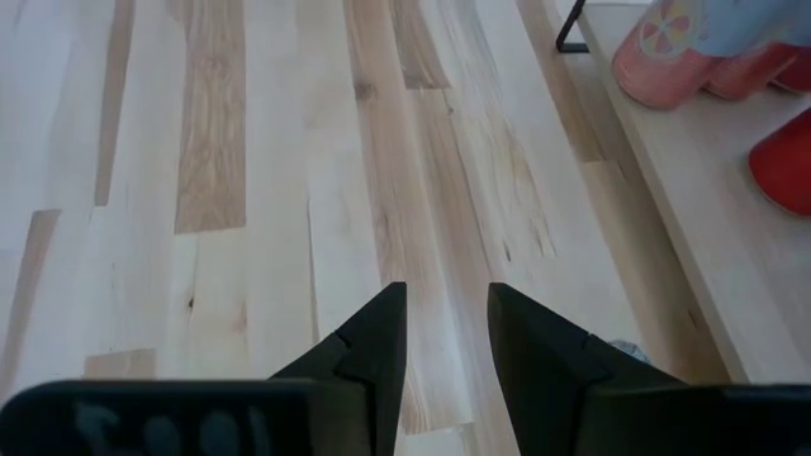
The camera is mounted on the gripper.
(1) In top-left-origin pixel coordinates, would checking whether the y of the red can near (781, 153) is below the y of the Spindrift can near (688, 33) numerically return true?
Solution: no
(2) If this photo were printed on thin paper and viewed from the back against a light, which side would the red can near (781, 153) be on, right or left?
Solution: left
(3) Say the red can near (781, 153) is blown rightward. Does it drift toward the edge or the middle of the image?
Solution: the edge
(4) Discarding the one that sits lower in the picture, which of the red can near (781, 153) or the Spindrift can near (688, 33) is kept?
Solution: the Spindrift can
